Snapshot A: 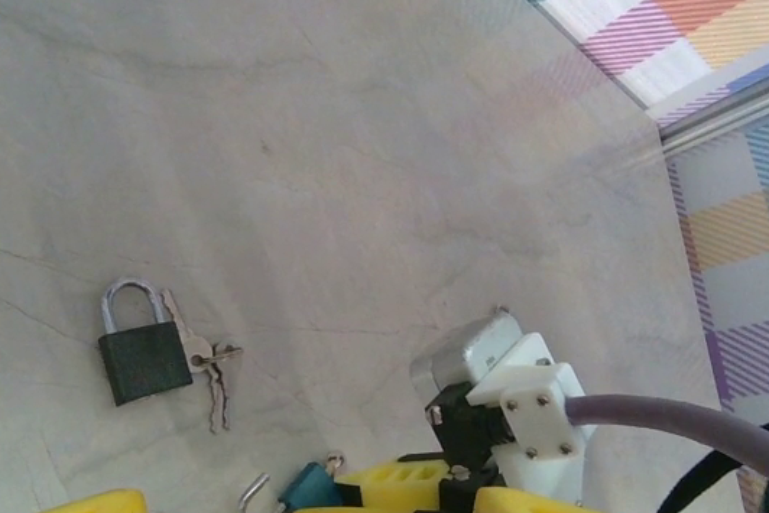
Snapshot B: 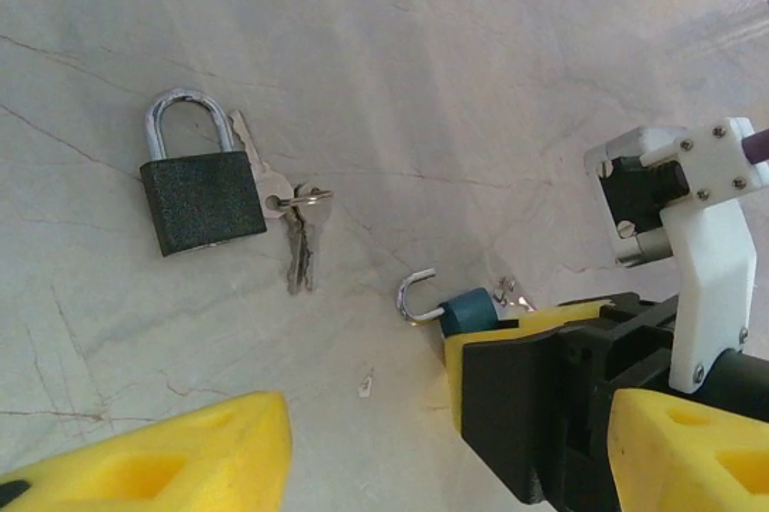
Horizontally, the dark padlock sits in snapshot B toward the left.
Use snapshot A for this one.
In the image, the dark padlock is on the left.
